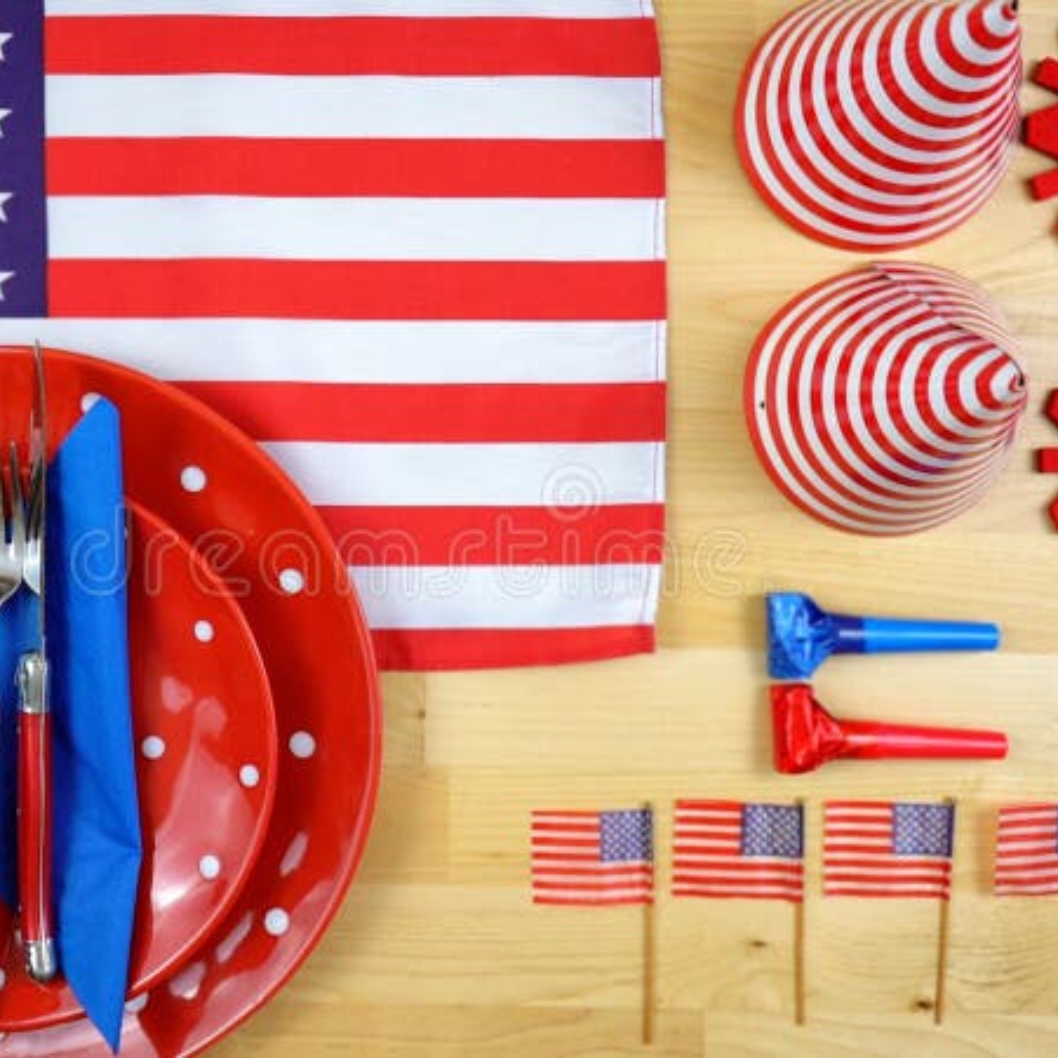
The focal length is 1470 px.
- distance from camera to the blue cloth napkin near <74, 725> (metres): 0.520
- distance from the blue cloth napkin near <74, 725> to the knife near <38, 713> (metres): 0.020
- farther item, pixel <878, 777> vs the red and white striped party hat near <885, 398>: pixel <878, 777>
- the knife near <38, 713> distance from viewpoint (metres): 0.502
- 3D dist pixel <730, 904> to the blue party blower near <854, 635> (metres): 0.117
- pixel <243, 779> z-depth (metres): 0.530
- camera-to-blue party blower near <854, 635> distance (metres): 0.563
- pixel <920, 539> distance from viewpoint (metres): 0.577
